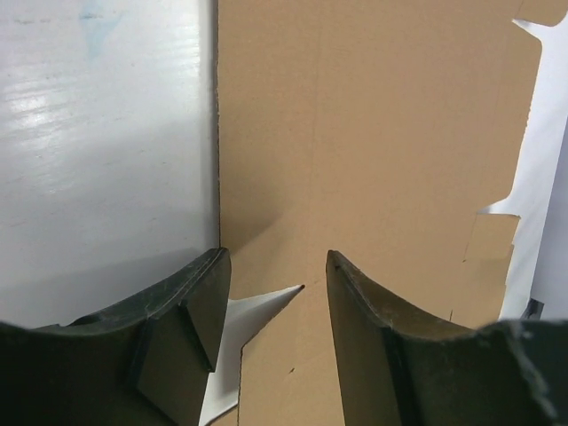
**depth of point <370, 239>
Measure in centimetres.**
23.8 cm.

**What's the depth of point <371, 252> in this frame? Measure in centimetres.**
24.3 cm.

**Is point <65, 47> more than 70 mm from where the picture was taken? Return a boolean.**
True

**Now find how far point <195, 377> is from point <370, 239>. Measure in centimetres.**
16.5 cm.

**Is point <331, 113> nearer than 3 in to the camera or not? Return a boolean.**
False

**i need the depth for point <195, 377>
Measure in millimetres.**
98 mm.

